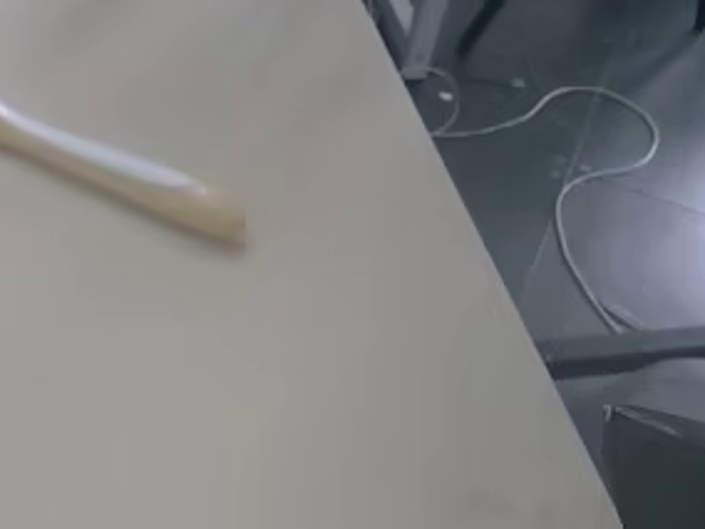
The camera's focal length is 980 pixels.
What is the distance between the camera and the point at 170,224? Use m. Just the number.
0.330
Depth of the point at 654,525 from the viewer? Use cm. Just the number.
9.5
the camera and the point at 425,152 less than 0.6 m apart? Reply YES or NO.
YES
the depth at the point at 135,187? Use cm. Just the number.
33.6
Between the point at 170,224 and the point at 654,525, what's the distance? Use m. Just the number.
0.255
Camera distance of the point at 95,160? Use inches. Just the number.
13.4
